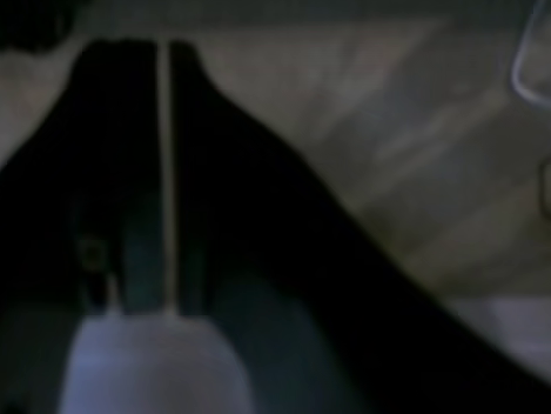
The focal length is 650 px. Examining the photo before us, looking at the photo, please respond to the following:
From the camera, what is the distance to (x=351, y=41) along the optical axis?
0.760 m

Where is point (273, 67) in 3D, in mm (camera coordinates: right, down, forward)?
(-5, -167, 772)

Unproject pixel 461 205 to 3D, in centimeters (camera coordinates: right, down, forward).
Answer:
(27.8, -0.7, 106.8)

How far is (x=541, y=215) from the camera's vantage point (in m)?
1.124

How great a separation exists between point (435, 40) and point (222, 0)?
25.9 cm

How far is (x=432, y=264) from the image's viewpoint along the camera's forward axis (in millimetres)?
1215

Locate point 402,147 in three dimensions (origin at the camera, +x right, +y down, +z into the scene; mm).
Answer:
(169, -85, 932)

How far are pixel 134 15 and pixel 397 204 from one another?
0.538 m

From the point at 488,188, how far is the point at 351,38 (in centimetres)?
40.0

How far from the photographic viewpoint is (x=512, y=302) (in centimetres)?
138.0

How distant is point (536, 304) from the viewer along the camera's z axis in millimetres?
1405

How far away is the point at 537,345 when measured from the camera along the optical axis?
1.419 meters

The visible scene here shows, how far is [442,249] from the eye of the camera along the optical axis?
117.1 cm

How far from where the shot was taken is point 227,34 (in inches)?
28.34

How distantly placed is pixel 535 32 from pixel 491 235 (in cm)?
44.0

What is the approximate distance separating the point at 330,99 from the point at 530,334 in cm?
81.6

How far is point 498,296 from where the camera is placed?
135.0 cm
